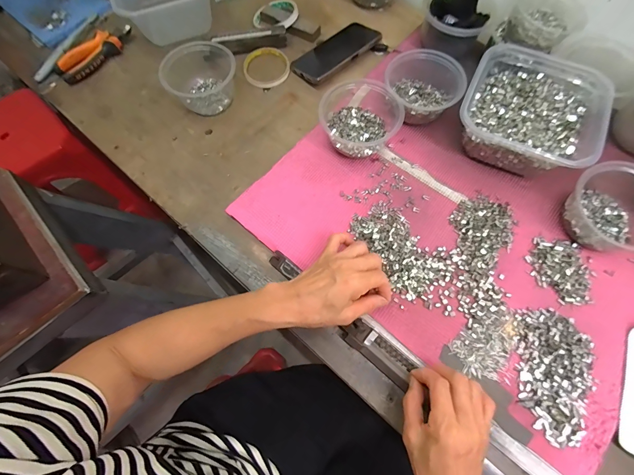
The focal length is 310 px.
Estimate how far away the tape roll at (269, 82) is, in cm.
54.4
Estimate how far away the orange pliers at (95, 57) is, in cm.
55.0
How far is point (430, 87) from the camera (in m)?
0.432
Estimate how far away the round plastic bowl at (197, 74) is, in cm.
50.2
